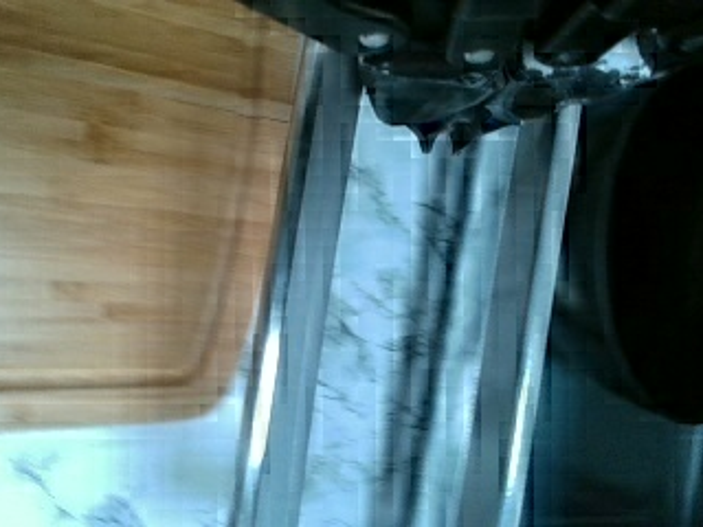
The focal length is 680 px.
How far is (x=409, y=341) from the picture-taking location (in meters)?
0.350

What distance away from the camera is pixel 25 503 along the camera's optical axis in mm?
255

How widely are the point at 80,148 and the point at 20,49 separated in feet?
0.124

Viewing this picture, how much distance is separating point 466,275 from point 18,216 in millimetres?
215

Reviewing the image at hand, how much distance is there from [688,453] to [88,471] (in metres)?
0.342

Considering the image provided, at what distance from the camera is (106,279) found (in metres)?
0.248

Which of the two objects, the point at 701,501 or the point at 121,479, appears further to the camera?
the point at 701,501

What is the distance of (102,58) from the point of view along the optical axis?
0.244 m

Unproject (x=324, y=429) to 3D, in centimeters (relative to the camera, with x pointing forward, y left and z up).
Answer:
(32.5, 1.3, -7.9)

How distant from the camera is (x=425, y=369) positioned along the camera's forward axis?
1.165 ft

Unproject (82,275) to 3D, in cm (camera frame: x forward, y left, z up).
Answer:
(24.3, 9.8, -0.4)

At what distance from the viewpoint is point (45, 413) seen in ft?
0.784

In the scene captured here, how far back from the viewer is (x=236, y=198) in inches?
10.83

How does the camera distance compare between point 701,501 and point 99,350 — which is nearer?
point 99,350

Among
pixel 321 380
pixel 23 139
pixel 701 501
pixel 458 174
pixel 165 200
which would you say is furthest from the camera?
pixel 701 501

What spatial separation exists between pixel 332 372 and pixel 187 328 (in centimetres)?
8.6

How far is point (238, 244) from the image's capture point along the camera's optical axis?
10.89 inches

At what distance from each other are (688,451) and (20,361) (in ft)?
1.231

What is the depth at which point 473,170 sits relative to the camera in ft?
1.185

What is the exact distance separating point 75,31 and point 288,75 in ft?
0.283

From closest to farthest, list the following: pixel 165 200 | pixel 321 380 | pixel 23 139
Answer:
pixel 23 139
pixel 165 200
pixel 321 380

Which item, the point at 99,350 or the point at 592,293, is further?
the point at 592,293

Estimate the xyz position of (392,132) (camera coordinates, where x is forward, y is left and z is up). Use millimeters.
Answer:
(341, -20, 66)
